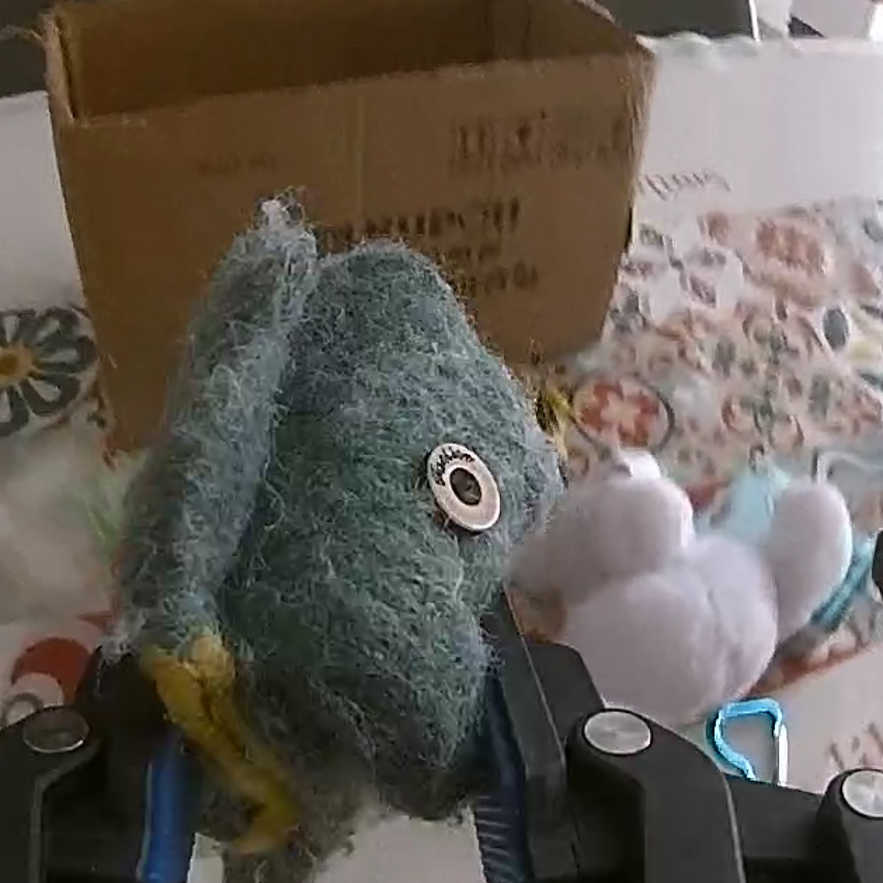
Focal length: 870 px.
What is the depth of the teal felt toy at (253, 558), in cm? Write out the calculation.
Physical size ≈ 4.0 cm
Edge pixels: (125, 521), (481, 625)
Apparent size = √((481 - 125)² + (625 - 521)²) = 371 px
Distance = focal length × physical size / apparent size = 870 × 4.0 / 371 = 9.4 cm
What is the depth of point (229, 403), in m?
0.09
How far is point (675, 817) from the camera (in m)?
0.06
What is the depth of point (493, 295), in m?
0.36
